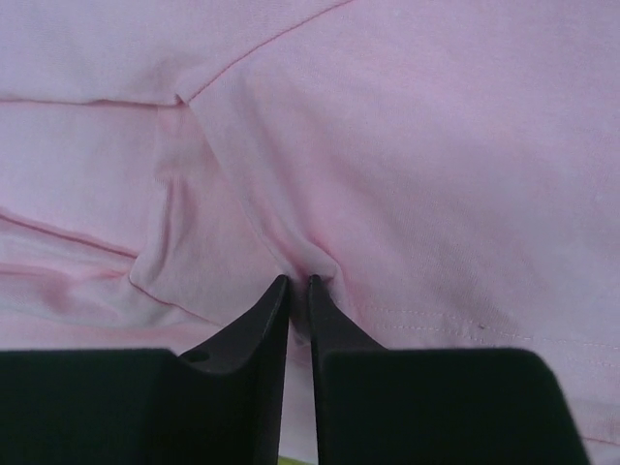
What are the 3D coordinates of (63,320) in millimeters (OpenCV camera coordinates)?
(-98, 34, 148)

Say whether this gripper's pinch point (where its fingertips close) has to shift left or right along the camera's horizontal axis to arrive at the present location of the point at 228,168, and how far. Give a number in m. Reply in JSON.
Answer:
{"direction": "left", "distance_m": 0.024}

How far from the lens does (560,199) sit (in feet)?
0.429

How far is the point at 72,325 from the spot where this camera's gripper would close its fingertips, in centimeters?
9.9

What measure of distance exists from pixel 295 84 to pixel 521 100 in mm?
75

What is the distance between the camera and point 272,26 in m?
0.125

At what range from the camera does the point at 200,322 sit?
0.151 metres

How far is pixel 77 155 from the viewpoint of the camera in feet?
0.470

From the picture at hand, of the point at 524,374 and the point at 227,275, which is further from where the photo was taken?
the point at 227,275

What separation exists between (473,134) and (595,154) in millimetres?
41

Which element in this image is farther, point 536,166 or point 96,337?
point 96,337

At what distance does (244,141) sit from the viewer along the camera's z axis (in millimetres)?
134

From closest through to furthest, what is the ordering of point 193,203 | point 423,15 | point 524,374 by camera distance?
1. point 524,374
2. point 423,15
3. point 193,203

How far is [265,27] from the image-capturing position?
0.126 meters

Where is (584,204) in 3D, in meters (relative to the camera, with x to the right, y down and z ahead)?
(0.095, -0.010, 0.131)

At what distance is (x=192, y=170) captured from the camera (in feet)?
0.464

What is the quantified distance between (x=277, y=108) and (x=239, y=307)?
2.97 inches

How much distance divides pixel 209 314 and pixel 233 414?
3.86 inches

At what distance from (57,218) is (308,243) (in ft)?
0.322

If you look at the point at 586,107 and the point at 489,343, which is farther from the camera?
the point at 489,343

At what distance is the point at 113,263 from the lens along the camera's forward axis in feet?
0.488

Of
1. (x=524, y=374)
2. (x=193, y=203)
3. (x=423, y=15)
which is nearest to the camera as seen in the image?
(x=524, y=374)

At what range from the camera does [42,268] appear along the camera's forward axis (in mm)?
150

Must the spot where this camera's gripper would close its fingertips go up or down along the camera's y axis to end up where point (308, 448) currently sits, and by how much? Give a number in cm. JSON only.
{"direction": "down", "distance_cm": 7.4}

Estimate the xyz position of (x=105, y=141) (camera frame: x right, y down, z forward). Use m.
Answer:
(-0.079, -0.035, 0.143)

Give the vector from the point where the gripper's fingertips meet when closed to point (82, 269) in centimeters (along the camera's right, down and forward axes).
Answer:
(-8.5, -0.6, 0.0)
